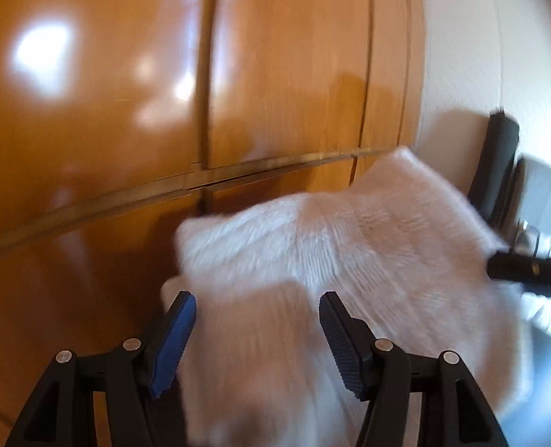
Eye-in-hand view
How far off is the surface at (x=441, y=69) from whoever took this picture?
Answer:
Around 80.1 centimetres
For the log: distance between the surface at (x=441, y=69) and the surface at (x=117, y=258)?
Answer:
Around 136.5 centimetres
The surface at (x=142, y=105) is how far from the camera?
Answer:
Around 18.1 centimetres
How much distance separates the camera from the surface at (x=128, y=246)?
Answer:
Around 22.5 centimetres
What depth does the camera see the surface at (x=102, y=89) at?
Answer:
Around 14.8 centimetres
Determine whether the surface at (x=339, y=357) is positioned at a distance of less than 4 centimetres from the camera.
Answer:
No
